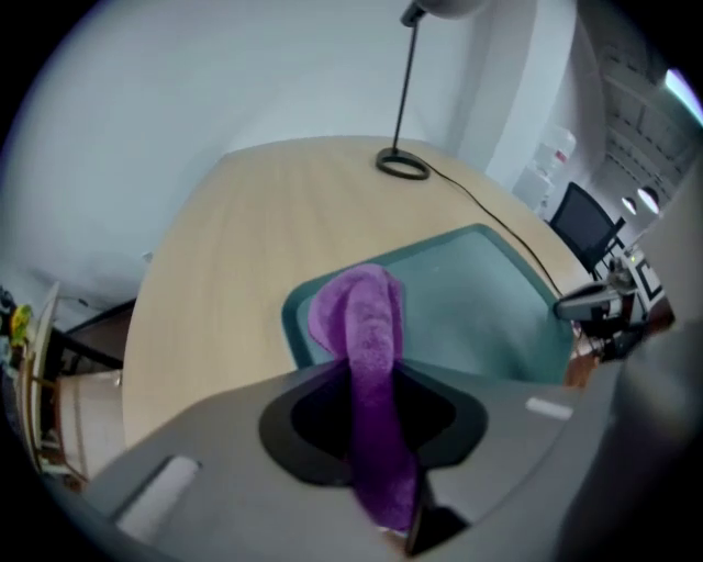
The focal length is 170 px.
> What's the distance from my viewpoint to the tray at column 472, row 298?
The depth is 17.5 cm.
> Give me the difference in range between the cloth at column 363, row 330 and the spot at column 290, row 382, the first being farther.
Just about 3.5 cm.
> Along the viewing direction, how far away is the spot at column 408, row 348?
Estimated at 13.6 cm.
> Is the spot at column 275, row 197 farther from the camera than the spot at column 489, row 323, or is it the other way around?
the spot at column 275, row 197
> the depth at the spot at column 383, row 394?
I'd say 9.1 cm.
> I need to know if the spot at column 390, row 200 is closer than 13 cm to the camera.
no
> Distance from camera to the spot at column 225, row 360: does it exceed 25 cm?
no
